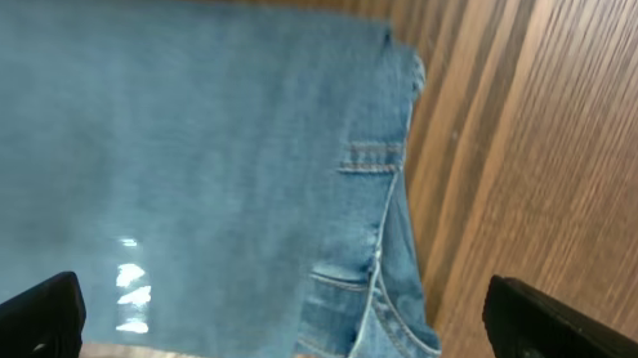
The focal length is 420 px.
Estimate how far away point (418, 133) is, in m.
0.208
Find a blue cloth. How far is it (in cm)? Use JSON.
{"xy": [164, 134], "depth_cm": 17.7}
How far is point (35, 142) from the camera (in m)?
0.182
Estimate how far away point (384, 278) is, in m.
0.214
